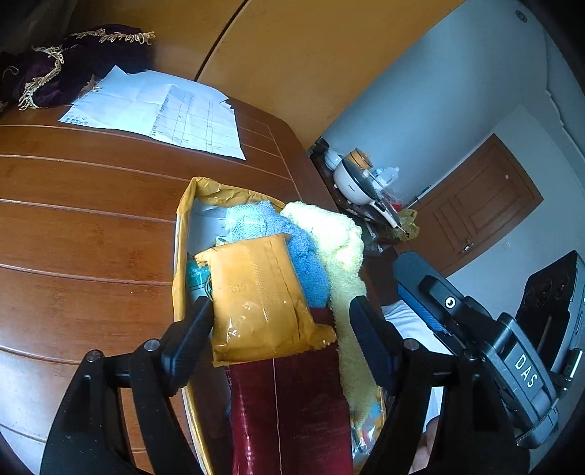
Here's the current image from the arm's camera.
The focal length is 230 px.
So how far away from us is the orange packet seen at (259, 299) in this picture? Roughly is fine. Don't use digits.
=> four inches
please estimate depth for the yellow-lined box seen at (181, 234)
Roughly is fine. Don't use digits.
=> five inches
I wonder if the spot at pixel (414, 97) is further away from the camera than the spot at pixel (422, 237). (Y/N)
=> N
Seen from the camera, which is farther off, the spot at pixel (348, 100) or the spot at pixel (439, 165)?
=> the spot at pixel (439, 165)
